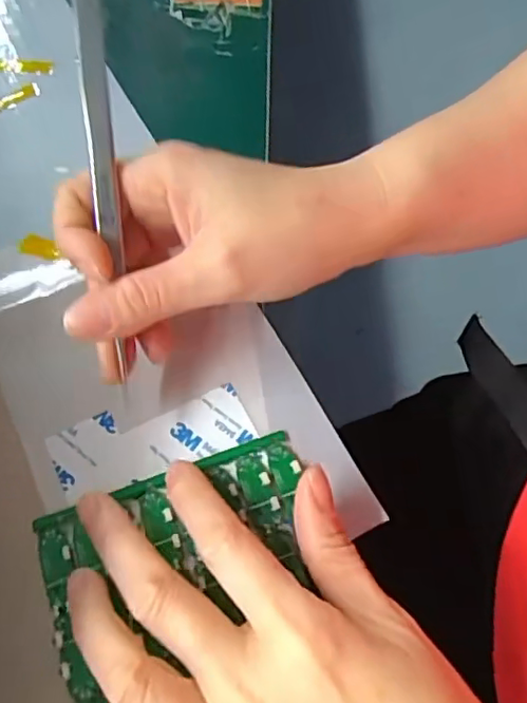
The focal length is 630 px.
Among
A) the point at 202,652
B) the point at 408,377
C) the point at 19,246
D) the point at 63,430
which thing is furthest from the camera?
the point at 408,377

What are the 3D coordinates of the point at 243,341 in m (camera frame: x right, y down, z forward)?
(-0.009, -0.005, 0.267)

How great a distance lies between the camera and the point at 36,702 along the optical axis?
24.5cm

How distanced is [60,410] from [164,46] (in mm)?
225

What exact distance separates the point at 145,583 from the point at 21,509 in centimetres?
9.6

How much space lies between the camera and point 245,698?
0.181 meters

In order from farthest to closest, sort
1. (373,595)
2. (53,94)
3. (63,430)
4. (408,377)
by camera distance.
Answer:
(408,377) > (53,94) > (63,430) > (373,595)

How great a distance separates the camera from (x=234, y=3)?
14.37 inches

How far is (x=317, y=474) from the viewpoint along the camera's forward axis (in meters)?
0.222

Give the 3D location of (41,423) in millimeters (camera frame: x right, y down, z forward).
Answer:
(-91, 29, 252)

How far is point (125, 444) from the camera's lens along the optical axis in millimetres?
249

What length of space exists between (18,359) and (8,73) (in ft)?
0.597

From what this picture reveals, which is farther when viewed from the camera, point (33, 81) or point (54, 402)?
point (33, 81)

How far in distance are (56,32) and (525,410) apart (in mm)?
347

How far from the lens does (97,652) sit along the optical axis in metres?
0.191

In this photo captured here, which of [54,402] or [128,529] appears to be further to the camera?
[54,402]

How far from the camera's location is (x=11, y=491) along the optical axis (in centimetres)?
26.6

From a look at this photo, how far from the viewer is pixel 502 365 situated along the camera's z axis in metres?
0.420

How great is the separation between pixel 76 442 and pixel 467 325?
0.333 metres

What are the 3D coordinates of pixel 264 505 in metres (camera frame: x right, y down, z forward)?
(0.000, 0.057, 0.240)

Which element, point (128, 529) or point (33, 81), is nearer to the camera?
point (128, 529)

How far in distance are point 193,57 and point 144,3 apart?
0.053 metres

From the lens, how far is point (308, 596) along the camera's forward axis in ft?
0.634
